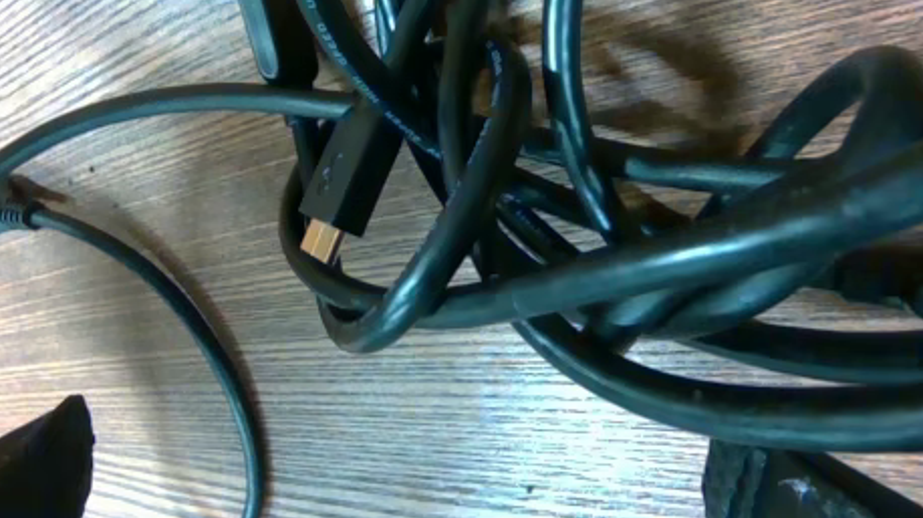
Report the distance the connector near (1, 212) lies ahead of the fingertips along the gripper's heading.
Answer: About 12.2 cm
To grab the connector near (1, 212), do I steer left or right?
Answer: Left
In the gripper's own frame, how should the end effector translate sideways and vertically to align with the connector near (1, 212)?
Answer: 13.6 cm to the left and 2.1 cm down
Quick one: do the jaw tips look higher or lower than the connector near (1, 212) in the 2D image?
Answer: Lower
